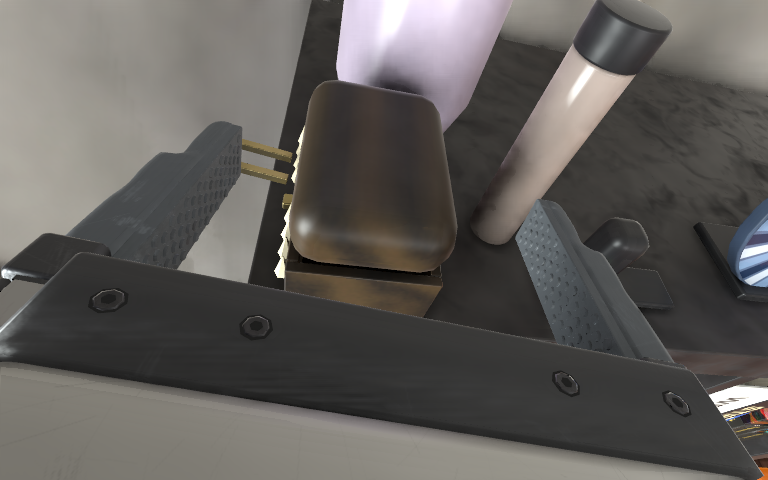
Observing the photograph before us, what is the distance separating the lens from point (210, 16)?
48.1 centimetres

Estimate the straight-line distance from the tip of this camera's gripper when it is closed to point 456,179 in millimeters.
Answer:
169

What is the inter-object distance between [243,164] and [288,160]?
24mm

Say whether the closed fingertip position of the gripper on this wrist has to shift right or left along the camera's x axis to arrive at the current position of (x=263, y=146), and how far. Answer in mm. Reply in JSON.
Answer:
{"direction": "left", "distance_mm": 63}

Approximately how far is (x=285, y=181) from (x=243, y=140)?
1.19 inches

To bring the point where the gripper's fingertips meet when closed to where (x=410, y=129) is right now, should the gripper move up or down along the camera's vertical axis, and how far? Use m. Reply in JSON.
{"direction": "up", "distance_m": 0.035}

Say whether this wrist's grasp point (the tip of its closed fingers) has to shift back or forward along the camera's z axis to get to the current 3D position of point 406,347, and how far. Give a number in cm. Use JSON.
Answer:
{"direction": "back", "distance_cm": 8.8}

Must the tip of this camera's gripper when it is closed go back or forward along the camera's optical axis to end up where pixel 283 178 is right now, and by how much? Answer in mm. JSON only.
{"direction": "forward", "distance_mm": 43}

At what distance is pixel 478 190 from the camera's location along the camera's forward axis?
0.307 meters

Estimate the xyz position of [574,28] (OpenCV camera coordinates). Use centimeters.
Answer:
(23.9, -26.5, 49.8)

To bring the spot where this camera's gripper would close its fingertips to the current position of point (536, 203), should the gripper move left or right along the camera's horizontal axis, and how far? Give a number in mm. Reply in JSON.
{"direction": "right", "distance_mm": 56}

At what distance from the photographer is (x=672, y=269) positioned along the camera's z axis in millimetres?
300

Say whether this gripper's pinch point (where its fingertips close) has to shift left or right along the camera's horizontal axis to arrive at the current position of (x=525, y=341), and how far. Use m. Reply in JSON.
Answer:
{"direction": "right", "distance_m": 0.023}

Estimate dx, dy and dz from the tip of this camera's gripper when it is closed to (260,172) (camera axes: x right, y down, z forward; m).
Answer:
(-0.062, -0.012, 0.040)

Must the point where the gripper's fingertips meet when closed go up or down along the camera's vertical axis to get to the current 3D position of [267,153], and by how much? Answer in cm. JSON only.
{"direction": "up", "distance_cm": 2.4}

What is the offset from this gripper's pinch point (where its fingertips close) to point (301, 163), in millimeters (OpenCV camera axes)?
(-40, -14, 28)

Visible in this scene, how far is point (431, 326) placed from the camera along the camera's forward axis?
0.223 feet

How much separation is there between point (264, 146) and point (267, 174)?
1.9 centimetres

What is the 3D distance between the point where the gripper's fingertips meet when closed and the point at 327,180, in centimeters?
3.1

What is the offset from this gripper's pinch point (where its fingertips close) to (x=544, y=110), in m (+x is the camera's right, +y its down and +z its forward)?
(0.080, -0.046, 0.052)
